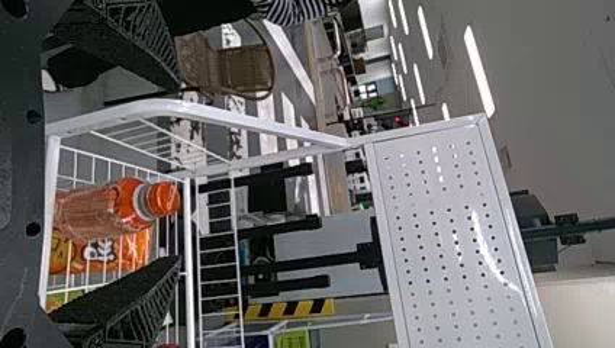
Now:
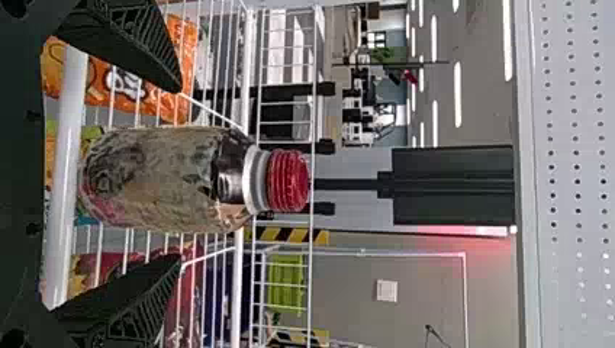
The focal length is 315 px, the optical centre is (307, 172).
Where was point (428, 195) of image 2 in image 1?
hidden
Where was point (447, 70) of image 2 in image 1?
[436, 111]
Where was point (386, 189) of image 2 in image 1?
[367, 260]
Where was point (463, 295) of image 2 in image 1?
out of view
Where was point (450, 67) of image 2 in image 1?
[438, 108]
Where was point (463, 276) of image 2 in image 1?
hidden
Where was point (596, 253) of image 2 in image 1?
out of view
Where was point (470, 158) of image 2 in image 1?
hidden
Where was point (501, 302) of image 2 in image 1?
out of view
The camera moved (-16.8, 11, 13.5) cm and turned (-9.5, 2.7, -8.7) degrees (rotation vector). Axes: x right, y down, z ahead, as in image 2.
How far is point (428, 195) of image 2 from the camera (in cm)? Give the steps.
Match in image 1: hidden, so can't triangulate
Depth by eye ≈ 125.6 cm
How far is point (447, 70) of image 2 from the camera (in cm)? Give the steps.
Match in image 1: (436, 111)
Lens distortion: small
Corrected for the turn = (436, 111) rotated by (9.5, -2.7, 8.7) degrees = (436, 76)
Disparity in x = 436 - 447 = -11 px
Pixels from centre = 436 - 307 = 129 px
Depth = (focal length · move right - pixels from centre · move ahead) / disparity = (315 · (-16.8) - 129 · 13.5) / (-11) = (-5292 - 1741.5) / (-11) = -7033.5 / (-11) = 639.4 cm
